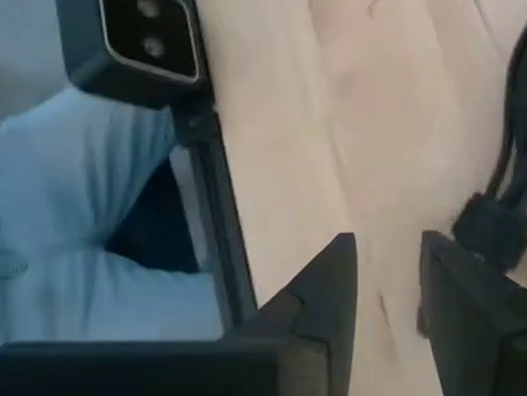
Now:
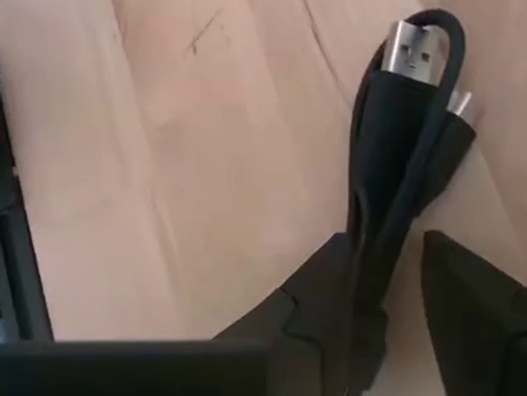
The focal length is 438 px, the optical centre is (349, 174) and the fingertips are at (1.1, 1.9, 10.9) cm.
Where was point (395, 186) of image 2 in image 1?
out of view
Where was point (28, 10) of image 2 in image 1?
out of view
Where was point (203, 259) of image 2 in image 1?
[371, 176]
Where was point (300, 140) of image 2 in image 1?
[457, 84]
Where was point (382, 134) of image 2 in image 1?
out of view
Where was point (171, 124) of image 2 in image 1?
[347, 73]
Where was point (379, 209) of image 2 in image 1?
out of view
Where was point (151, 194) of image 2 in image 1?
[328, 127]
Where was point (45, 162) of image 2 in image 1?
[239, 101]
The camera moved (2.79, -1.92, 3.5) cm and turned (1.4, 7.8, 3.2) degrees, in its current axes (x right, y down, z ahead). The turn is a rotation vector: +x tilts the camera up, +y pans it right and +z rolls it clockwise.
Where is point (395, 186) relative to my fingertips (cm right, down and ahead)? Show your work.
Match in image 1: out of view, so can't triangulate
Depth ≈ 10.3 cm
Right of the camera = (x - centre x) * depth / focal length = (395 - 349) * 10.3 / 438 = 1.1 cm
Down from the camera = (y - centre y) * depth / focal length = (186 - 174) * 10.3 / 438 = 0.3 cm
Offset = (right, down, depth) - fingertips = (1.1, 0.3, 10.3) - (1.1, 1.9, 10.9) = (0.0, -1.6, -0.6) cm
Between the fingers? maybe
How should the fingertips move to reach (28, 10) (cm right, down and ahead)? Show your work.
Match in image 1: out of view, so can't triangulate
Depth ≈ 14.9 cm
Right of the camera = (x - centre x) * depth / focal length = (28 - 349) * 14.9 / 438 = -10.9 cm
Down from the camera = (y - centre y) * depth / focal length = (10 - 174) * 14.9 / 438 = -5.6 cm
Offset = (right, down, depth) - fingertips = (-10.9, -5.6, 14.9) - (1.1, 1.9, 10.9) = (-12.0, -7.5, 4.0) cm
Between the fingers? no
